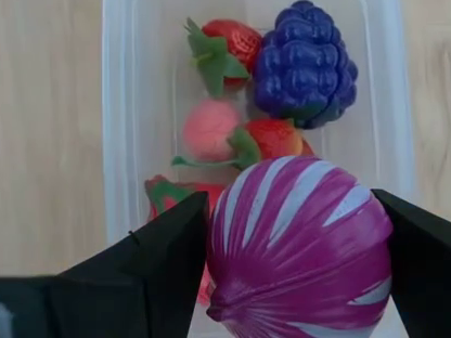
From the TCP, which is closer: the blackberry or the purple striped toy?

the purple striped toy

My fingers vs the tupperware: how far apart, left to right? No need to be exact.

left 8 cm

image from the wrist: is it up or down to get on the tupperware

up

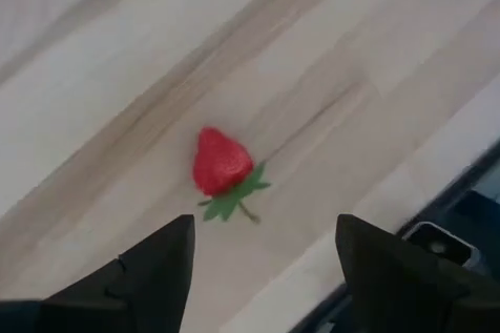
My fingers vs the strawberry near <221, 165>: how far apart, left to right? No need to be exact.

left 2 cm

